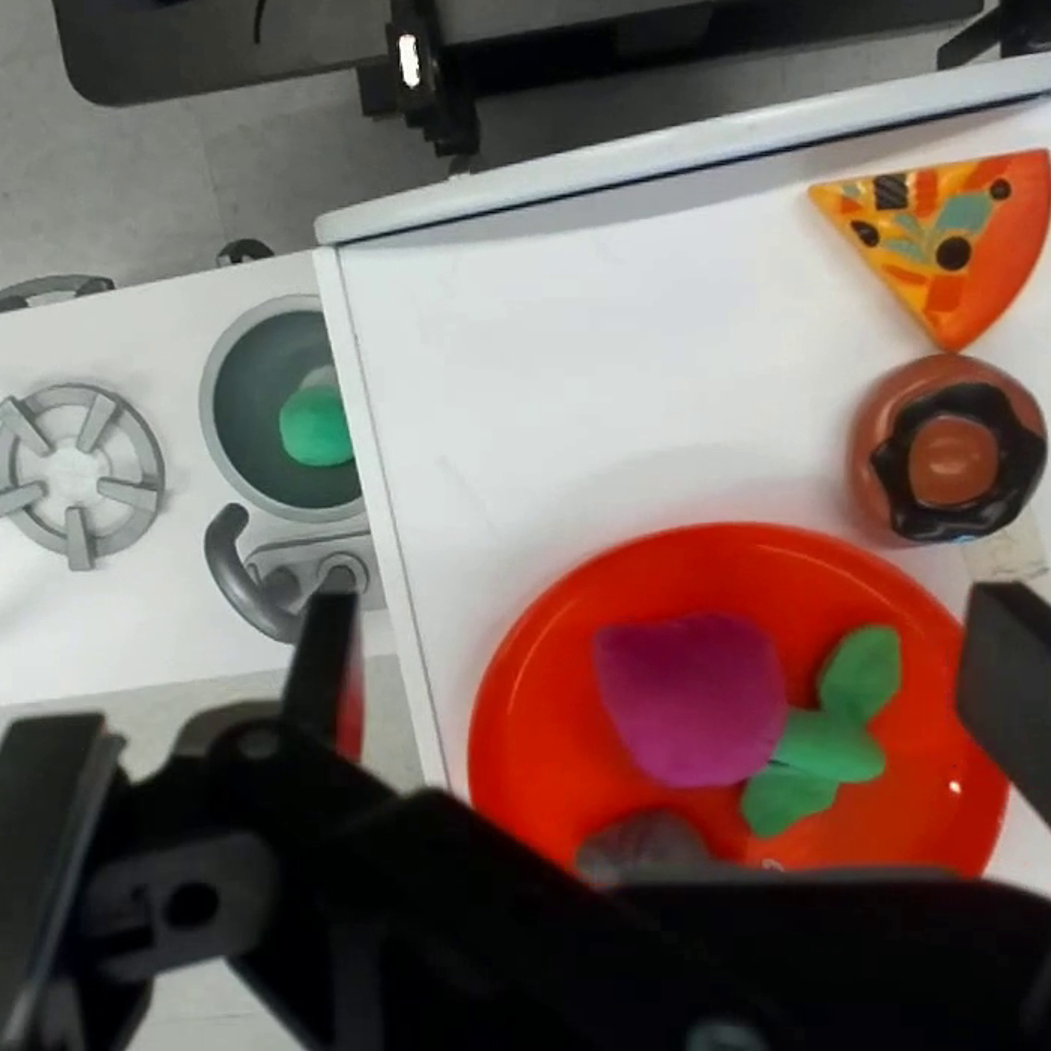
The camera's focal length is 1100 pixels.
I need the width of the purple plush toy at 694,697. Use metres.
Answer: My estimate is 0.059m.
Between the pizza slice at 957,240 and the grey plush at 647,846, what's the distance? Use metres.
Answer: My estimate is 0.220m.
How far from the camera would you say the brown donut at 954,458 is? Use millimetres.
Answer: I'd say 343mm.
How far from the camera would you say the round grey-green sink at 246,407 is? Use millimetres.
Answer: 791mm from the camera.
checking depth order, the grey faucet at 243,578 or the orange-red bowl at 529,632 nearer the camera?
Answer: The orange-red bowl is nearer.
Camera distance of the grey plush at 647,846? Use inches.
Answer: The depth is 14.9in.
